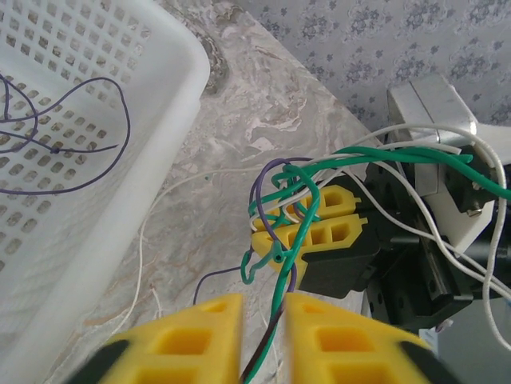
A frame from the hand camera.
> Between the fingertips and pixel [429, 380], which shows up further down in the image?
pixel [429, 380]
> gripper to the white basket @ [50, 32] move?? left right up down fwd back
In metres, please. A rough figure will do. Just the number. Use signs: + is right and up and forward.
(-0.16, 0.08, 0.19)
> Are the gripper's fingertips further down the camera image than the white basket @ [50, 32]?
yes
